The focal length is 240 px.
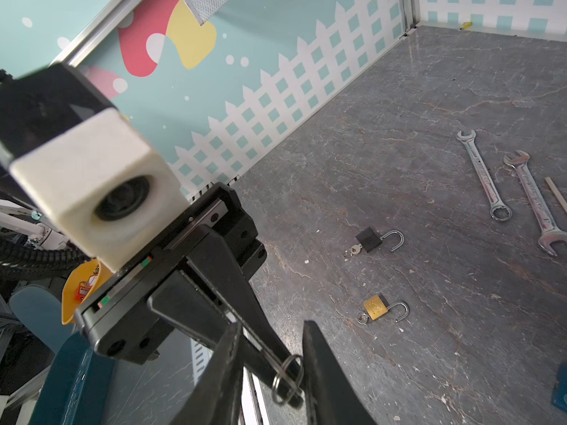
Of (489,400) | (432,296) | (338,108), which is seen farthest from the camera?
(338,108)

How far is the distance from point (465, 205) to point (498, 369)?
0.192m

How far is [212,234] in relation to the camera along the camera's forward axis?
0.420ft

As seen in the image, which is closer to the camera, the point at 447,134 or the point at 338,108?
the point at 447,134

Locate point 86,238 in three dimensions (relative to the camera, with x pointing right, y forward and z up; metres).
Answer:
(-0.059, 0.069, -0.007)

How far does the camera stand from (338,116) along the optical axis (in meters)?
0.602

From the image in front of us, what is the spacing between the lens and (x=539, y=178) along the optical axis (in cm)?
33.2

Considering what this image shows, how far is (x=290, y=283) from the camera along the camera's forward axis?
1.432ft

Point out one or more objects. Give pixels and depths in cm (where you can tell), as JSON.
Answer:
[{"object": "key ring", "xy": [286, 379]}, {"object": "brass padlock", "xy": [375, 307], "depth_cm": 34.3}, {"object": "spanner", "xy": [483, 176], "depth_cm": 36.2}, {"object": "black padlock", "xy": [369, 239], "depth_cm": 39.4}]

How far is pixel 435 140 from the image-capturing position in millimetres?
436

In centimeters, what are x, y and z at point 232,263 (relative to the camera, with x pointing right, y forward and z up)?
(-2.7, 12.3, -2.4)

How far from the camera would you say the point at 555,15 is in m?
0.431

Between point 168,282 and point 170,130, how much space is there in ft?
1.991

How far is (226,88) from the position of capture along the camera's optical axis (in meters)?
0.606

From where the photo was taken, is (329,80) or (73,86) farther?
(329,80)

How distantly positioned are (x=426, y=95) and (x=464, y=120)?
10.5 cm

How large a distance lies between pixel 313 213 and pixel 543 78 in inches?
16.66

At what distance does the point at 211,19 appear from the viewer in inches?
20.14
